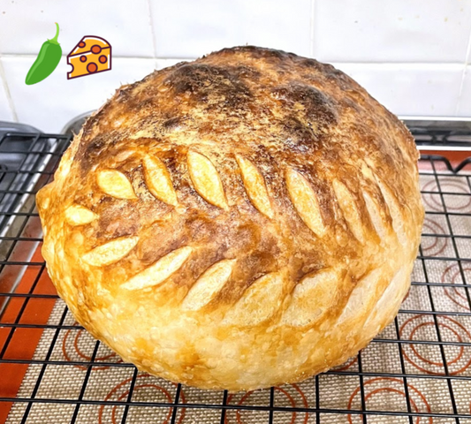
> will need to grip the round bread loaf near (236, 221), how wide is it
No need to be exact.
22cm.
> Tell me the distance between the camera and the round bread loaf near (236, 221). No need to be exact.
46cm.
